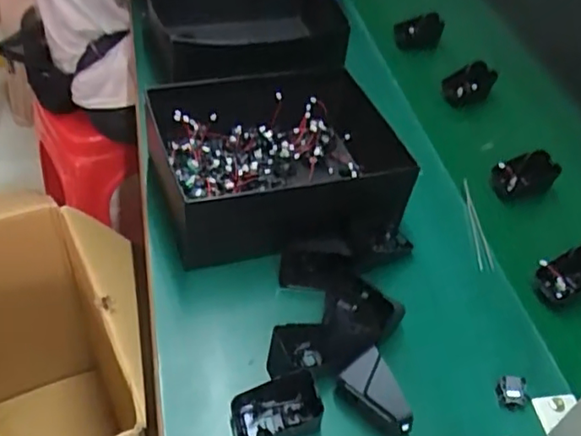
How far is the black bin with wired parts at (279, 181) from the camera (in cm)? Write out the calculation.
Opposite edges: (161, 188), (407, 148)
Real size ≈ 25.9 cm
Size in the image = √((407 - 161)² + (188 - 148)²) = 249 px
Focal length ≈ 610 px
Distance = focal length × real size / size in the image = 610 × 25.9 / 249 = 63.4 cm
